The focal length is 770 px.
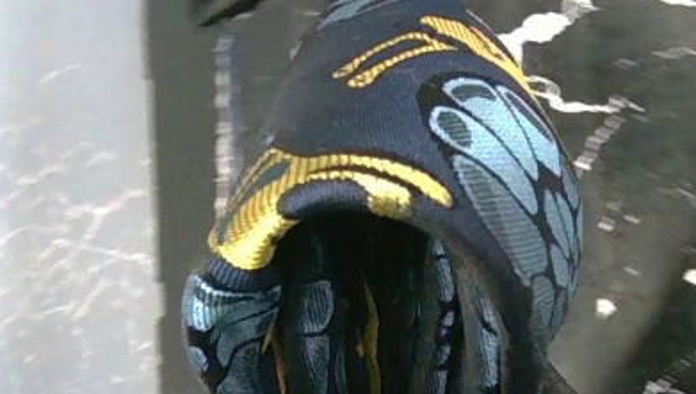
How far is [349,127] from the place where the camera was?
0.082 metres

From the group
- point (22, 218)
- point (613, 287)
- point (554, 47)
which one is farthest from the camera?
point (22, 218)

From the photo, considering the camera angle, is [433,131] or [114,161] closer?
[433,131]

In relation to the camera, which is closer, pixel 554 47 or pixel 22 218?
pixel 554 47

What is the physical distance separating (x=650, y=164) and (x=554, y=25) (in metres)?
0.061

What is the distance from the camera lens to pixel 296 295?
9.2 cm

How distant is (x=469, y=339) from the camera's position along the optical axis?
0.307ft

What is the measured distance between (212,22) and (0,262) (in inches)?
8.65

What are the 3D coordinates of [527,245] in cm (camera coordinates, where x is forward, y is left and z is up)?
(8.2, -2.0, -0.5)

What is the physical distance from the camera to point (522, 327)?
8.0cm

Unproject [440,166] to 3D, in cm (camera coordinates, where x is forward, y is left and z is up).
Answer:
(7.9, -1.0, 0.3)

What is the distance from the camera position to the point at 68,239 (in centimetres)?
44.3

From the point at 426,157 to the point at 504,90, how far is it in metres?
0.019

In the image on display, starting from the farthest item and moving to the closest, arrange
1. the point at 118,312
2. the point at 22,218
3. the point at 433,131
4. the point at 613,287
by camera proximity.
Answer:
the point at 22,218 → the point at 118,312 → the point at 613,287 → the point at 433,131

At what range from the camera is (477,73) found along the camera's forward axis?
0.300ft

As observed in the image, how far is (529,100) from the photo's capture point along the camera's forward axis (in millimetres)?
95

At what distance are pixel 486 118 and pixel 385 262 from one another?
3.1 centimetres

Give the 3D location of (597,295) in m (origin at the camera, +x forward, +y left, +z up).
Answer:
(0.228, -0.077, -0.030)

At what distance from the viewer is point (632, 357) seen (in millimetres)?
217

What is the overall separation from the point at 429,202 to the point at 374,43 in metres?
0.027

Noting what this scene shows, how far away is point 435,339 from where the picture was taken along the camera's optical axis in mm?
101

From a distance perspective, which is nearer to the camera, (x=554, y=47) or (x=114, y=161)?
(x=554, y=47)

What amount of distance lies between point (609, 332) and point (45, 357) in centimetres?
32.9
